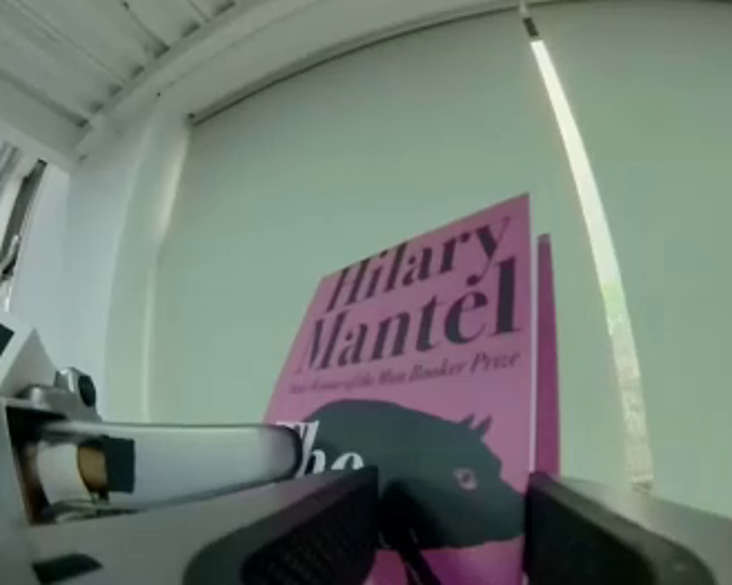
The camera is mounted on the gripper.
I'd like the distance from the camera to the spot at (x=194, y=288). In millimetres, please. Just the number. 1362
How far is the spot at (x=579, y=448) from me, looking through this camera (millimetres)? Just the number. 637
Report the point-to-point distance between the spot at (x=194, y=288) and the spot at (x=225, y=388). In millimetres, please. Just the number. 446
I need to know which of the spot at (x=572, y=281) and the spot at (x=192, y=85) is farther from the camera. spot at (x=192, y=85)
